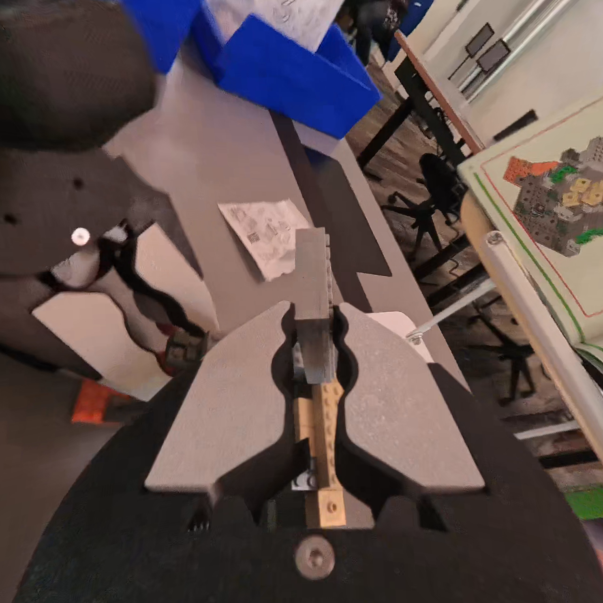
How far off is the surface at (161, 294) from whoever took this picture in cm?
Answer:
18.2 centimetres.
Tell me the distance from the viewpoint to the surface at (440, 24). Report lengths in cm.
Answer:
440.8 centimetres.
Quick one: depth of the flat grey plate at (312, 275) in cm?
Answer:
13.2 centimetres.
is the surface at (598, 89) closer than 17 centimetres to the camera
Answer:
No.
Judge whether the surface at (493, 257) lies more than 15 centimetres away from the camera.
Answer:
Yes.
